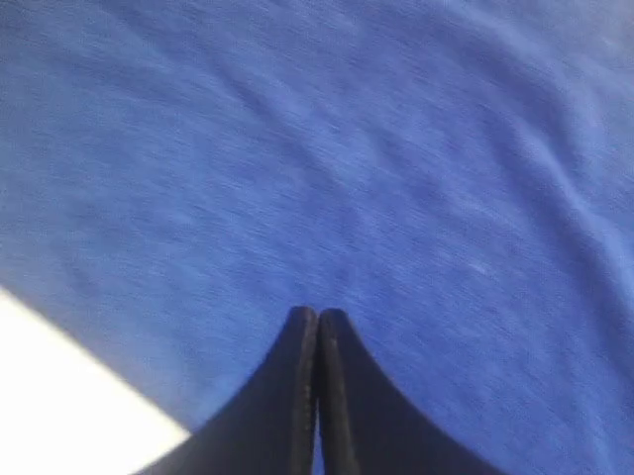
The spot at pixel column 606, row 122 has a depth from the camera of 22.8 cm.
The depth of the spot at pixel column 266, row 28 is 19.4 cm.
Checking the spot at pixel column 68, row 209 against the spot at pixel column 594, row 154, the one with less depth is the spot at pixel column 68, row 209.
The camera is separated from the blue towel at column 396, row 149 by 20.5 cm.
